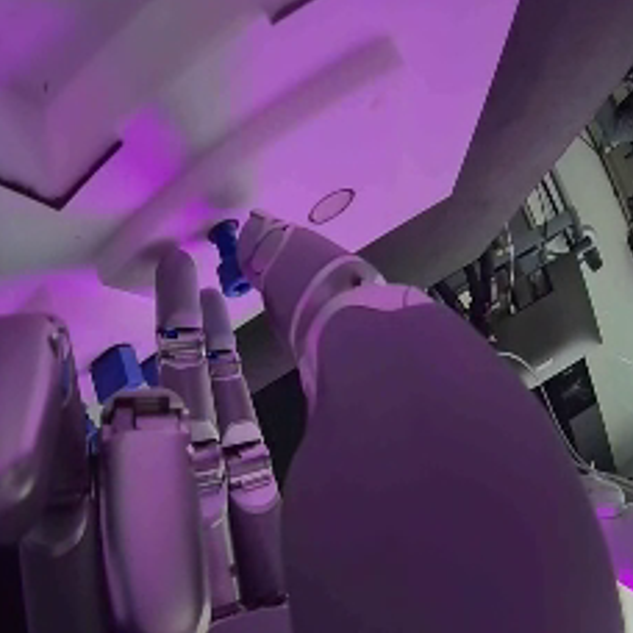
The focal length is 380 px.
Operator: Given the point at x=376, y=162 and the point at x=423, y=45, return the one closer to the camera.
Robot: The point at x=423, y=45.
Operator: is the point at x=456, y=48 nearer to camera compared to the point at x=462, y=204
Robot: Yes.
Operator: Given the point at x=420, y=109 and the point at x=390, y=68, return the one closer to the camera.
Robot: The point at x=390, y=68.
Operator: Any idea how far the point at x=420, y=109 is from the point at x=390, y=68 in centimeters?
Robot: 4.5 centimeters.
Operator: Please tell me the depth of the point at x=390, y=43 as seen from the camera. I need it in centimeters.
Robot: 10.0 centimeters.
